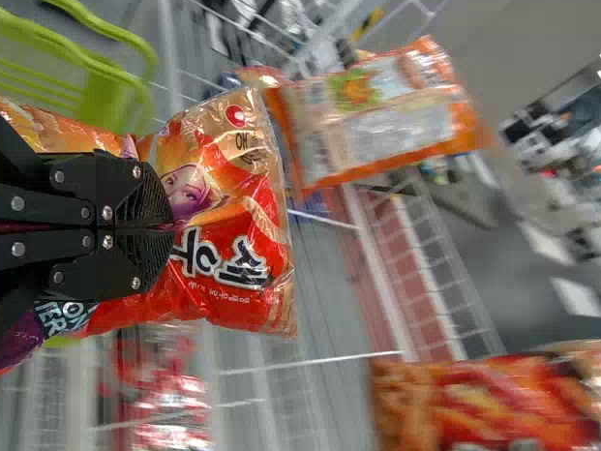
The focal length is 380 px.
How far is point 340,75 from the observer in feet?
1.48

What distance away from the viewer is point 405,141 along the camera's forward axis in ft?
1.38

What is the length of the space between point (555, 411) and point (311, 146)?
0.33 metres

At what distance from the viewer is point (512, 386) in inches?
11.53

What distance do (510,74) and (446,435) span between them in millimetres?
2203

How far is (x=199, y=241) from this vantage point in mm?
190

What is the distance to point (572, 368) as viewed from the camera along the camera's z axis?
30.1 cm

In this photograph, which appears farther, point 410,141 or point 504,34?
point 504,34

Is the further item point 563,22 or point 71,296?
point 563,22

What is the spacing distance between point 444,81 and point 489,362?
0.30 meters

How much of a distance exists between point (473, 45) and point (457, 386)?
195.7 cm

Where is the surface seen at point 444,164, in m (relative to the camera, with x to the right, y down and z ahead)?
(0.550, -0.235, 1.451)

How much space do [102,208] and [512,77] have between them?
2.38m

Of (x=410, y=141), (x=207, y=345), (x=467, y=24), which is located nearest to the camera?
(x=207, y=345)

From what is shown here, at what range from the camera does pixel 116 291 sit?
136 millimetres

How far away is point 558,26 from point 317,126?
1993 mm

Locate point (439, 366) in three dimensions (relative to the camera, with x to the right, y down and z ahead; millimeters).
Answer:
(123, 124, 334)

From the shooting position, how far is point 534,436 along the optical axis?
0.27m

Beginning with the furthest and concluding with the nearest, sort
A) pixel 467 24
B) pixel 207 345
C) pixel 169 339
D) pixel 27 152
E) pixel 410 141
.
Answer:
pixel 467 24
pixel 169 339
pixel 410 141
pixel 207 345
pixel 27 152

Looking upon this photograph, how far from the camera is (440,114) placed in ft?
1.36

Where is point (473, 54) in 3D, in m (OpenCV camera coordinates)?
(0.860, -0.851, 1.876)

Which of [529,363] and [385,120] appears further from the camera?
[385,120]

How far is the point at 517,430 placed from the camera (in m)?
0.27
